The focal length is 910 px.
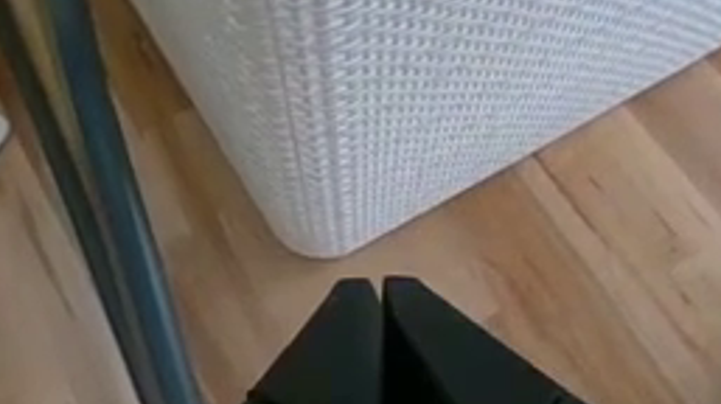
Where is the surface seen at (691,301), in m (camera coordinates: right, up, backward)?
(0.120, -0.036, -0.342)

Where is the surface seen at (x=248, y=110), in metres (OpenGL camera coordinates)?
(-0.029, 0.024, -0.233)

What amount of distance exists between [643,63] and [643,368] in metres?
0.109

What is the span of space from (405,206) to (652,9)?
104mm

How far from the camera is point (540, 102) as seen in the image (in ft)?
0.996

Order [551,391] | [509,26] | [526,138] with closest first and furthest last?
[551,391], [509,26], [526,138]

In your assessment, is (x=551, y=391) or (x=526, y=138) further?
(x=526, y=138)

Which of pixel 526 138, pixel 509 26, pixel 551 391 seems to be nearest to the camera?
pixel 551 391

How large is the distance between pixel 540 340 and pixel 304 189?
115 millimetres

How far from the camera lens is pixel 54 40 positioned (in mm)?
273

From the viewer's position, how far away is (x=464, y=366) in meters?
0.081

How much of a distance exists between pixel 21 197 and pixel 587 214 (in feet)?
0.741

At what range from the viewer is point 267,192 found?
29.5 centimetres

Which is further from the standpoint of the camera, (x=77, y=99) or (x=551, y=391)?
(x=77, y=99)

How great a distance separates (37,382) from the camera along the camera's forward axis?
33.5 centimetres

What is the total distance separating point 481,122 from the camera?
289 millimetres

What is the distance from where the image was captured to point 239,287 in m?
0.346

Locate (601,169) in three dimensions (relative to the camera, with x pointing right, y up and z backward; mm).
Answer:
(94, 13, -363)

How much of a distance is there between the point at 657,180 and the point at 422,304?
11.27 inches

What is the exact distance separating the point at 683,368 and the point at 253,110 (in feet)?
0.630

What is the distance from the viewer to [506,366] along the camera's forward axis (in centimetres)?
8.2

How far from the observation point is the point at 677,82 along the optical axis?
37.9 centimetres
